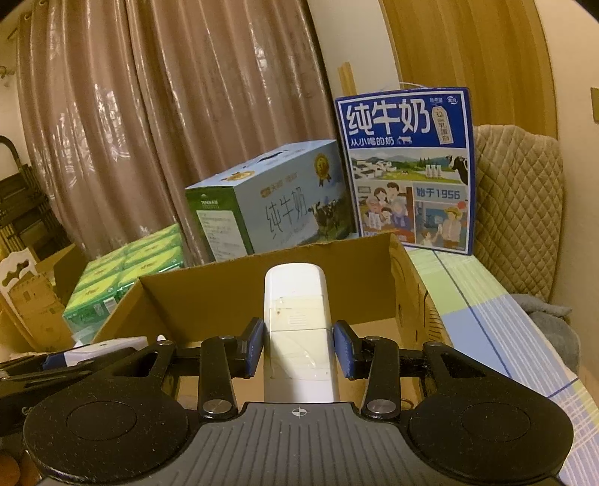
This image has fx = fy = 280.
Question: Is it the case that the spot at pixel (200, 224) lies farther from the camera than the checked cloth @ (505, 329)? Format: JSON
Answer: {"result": true}

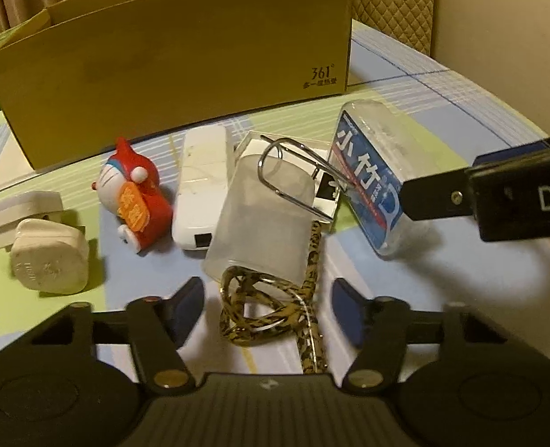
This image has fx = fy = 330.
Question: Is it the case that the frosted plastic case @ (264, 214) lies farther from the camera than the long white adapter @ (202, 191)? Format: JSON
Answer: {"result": false}

